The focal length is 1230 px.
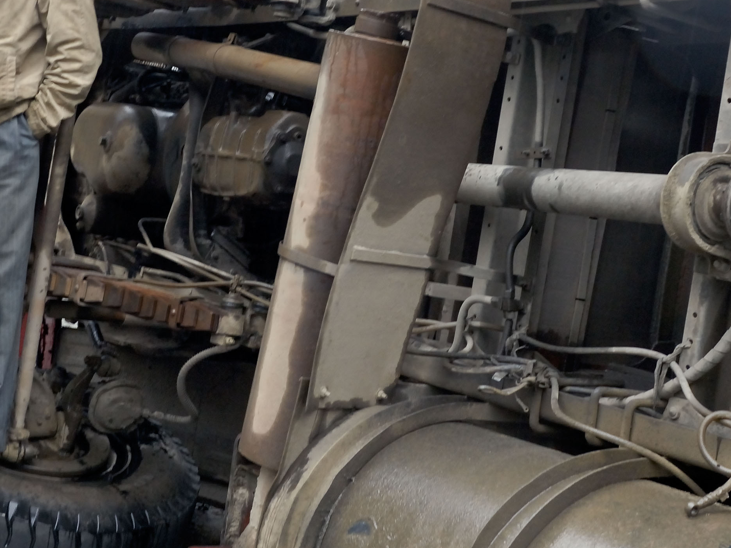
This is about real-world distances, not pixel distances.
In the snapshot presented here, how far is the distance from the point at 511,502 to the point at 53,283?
191 centimetres

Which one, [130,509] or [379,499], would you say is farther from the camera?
[130,509]

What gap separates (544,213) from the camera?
3.18 metres

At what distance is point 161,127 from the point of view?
178 inches

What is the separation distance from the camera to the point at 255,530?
302 centimetres

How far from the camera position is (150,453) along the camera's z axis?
4241 millimetres

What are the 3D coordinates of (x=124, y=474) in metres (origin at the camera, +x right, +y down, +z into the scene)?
(-0.79, 0.66, 4.04)

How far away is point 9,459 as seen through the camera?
375 centimetres

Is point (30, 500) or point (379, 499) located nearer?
point (379, 499)

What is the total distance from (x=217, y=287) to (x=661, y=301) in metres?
1.37

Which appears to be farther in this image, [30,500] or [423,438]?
[30,500]

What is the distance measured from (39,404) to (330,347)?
1.39 m

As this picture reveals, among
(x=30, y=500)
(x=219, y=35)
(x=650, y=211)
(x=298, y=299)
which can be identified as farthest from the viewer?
(x=219, y=35)

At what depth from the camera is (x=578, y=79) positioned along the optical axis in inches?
128

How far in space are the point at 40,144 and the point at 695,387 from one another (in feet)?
7.23

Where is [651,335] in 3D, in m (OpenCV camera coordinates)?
(0.75, 0.16, 3.36)

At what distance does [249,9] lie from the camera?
12.8ft

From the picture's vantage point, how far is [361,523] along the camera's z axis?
270 centimetres

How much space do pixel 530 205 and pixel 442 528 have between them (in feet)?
2.75

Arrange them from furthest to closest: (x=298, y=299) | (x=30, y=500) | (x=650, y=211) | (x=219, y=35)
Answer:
(x=219, y=35) > (x=30, y=500) > (x=298, y=299) > (x=650, y=211)

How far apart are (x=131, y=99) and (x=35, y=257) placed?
1172 millimetres

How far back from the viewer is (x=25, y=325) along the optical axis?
387cm

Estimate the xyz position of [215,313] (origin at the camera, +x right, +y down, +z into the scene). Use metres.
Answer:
(-0.44, 0.12, 3.64)
